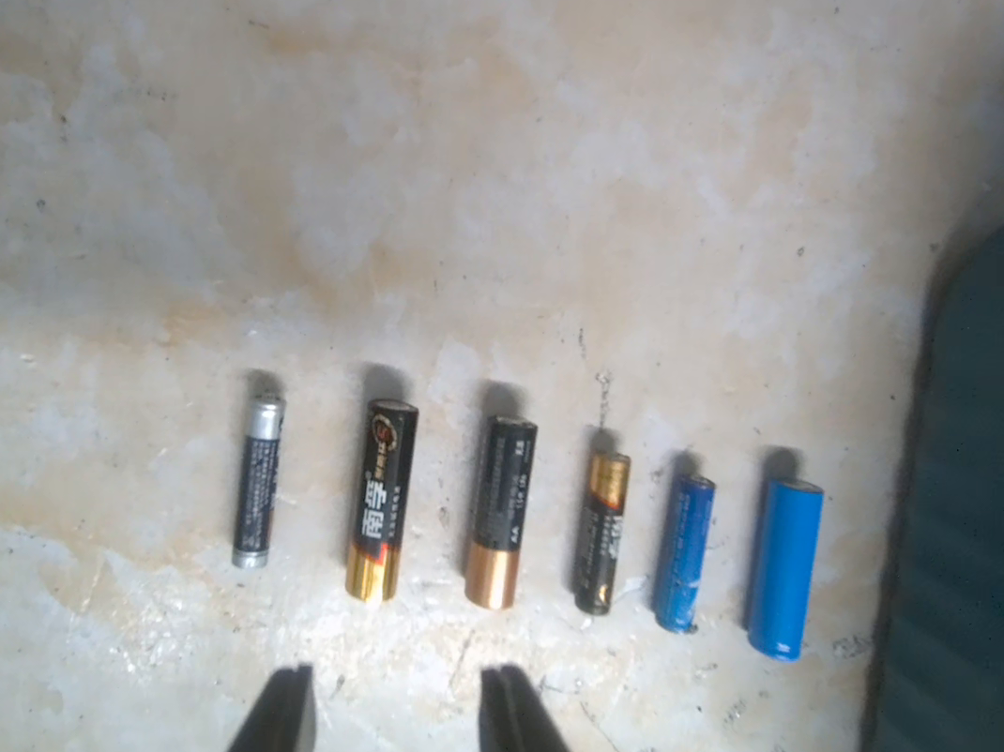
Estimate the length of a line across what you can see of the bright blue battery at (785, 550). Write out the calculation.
Physical size: about 4.9 cm
Edge pixels: (771, 656), (795, 480)
Size in the image = sqrt((795 - 771)^2 + (656 - 480)^2) = 178 px
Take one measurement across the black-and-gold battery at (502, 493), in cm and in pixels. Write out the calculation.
Physical size: about 4.9 cm
Edge pixels: (486, 608), (513, 417)
Size in the image = sqrt((513 - 486)^2 + (608 - 417)^2) = 193 px
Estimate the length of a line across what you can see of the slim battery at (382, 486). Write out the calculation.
Physical size: about 5.0 cm
Edge pixels: (369, 601), (393, 400)
Size in the image = sqrt((393 - 369)^2 + (601 - 400)^2) = 202 px
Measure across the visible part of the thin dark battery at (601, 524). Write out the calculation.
Physical size: about 4.3 cm
Edge pixels: (590, 613), (611, 453)
Size in the image = sqrt((611 - 590)^2 + (613 - 453)^2) = 161 px
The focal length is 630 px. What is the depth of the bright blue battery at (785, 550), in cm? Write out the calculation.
Distance = focal length * physical size / size in the image = 630 * 4.9 / 178 = 17.3 cm
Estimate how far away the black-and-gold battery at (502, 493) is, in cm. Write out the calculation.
Distance = focal length * physical size / size in the image = 630 * 4.9 / 193 = 16.0 cm
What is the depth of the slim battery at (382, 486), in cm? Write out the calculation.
Distance = focal length * physical size / size in the image = 630 * 5.0 / 202 = 15.6 cm
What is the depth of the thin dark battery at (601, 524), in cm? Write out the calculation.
Distance = focal length * physical size / size in the image = 630 * 4.3 / 161 = 16.8 cm
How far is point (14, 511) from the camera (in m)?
0.164
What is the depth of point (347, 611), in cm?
17.8
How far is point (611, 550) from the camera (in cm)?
17.6
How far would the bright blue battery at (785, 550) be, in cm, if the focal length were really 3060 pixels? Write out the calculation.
Distance = focal length * physical size / size in the image = 3060 * 4.9 / 178 = 84.2 cm
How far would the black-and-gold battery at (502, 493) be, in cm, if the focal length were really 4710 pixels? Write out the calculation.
Distance = focal length * physical size / size in the image = 4710 * 4.9 / 193 = 119.6 cm
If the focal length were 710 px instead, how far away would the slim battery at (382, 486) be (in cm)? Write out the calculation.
Distance = focal length * physical size / size in the image = 710 * 5.0 / 202 = 17.6 cm
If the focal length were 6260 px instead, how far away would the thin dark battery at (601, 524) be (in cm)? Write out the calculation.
Distance = focal length * physical size / size in the image = 6260 * 4.3 / 161 = 167.2 cm
